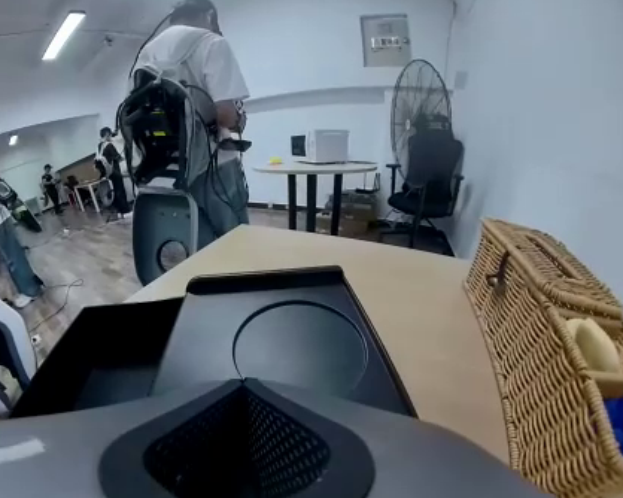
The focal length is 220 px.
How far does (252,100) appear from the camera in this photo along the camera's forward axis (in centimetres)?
249.1

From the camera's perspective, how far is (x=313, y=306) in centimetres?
16.7

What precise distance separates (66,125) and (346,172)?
17.391 ft

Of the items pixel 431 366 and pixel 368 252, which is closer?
pixel 431 366

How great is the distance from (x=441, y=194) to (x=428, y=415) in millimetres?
2114

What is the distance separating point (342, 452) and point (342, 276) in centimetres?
15.0

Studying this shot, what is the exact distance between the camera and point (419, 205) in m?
1.670

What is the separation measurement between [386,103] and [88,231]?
14.485 ft

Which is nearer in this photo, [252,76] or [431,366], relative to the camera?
[431,366]

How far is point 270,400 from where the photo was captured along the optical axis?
0.076 metres

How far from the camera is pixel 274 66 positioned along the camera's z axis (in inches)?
87.48

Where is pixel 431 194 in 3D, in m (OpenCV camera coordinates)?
(1.013, -0.456, 1.881)

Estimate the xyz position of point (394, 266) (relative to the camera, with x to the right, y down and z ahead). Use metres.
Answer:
(0.132, 0.026, 0.365)

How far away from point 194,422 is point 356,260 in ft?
1.121

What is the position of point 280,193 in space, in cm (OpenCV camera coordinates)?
(-38.3, -74.0, 293.8)

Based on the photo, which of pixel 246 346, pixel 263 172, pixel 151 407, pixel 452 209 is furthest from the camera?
pixel 452 209

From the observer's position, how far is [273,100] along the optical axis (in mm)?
2426

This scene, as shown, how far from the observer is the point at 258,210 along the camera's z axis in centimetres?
303.2

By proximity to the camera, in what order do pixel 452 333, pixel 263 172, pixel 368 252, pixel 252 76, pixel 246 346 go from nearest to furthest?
pixel 246 346
pixel 452 333
pixel 368 252
pixel 263 172
pixel 252 76

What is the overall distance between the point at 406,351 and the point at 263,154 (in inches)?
115.33

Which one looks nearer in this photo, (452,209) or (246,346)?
(246,346)

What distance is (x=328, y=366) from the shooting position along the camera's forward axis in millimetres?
121

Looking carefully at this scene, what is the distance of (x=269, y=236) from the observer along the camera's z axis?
454 millimetres
